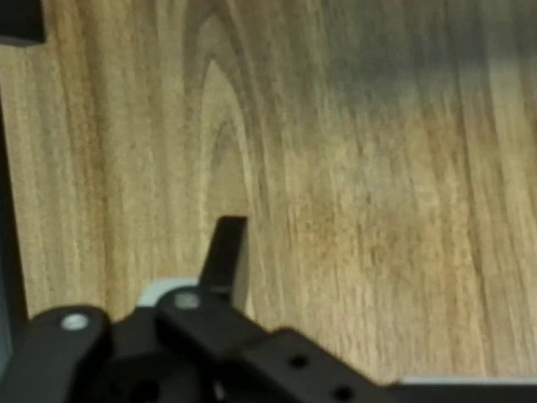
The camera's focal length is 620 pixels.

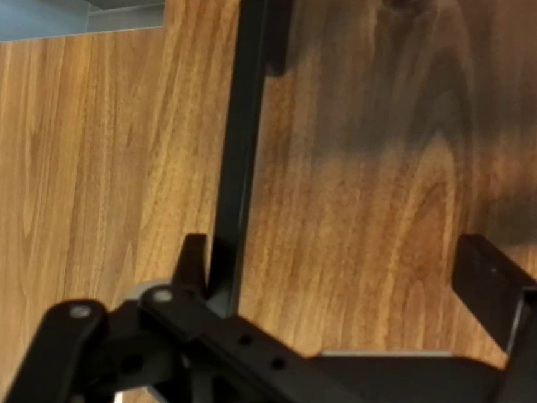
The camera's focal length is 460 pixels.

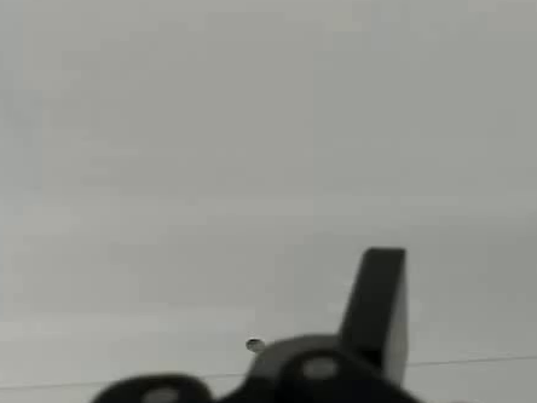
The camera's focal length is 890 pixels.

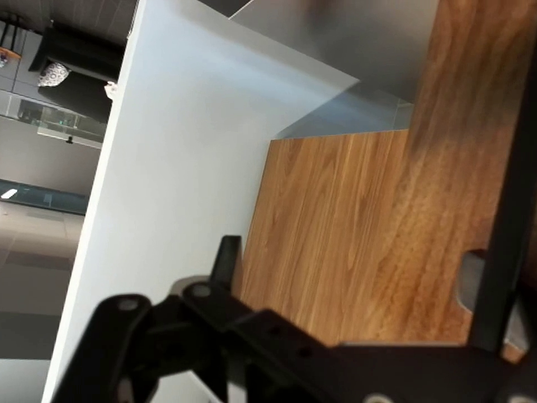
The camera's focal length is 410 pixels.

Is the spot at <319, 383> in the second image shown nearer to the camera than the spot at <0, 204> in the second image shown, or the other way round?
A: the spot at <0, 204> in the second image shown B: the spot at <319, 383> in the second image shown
B
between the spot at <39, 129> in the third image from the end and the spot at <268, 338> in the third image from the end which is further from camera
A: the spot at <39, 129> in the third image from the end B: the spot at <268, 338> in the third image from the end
A
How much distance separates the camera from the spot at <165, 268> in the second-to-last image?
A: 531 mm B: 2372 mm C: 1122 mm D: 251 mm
A
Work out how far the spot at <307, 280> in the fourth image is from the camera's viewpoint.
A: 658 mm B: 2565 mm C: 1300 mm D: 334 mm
A
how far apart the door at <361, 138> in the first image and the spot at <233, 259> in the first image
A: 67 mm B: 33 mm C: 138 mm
A
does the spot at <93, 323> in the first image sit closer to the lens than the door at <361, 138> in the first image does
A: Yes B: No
A
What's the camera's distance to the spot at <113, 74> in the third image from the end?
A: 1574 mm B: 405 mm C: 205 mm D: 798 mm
B
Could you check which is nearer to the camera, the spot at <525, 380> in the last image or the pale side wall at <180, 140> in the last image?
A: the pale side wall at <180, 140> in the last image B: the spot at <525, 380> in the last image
B
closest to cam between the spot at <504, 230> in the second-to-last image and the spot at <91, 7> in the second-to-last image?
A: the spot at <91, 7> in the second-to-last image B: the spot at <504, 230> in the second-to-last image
A
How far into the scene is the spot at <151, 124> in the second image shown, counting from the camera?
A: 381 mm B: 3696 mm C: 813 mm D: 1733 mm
A
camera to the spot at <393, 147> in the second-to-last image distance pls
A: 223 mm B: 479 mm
B
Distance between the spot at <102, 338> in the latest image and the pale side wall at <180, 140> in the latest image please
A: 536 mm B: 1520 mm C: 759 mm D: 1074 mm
C
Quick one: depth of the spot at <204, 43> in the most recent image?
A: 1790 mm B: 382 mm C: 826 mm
C
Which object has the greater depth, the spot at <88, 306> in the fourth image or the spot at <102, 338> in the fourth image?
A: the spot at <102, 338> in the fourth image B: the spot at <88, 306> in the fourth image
B
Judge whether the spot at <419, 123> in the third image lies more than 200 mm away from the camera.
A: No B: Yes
B
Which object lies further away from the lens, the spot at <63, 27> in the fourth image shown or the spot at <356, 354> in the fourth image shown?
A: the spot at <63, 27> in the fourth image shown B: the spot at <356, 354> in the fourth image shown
A
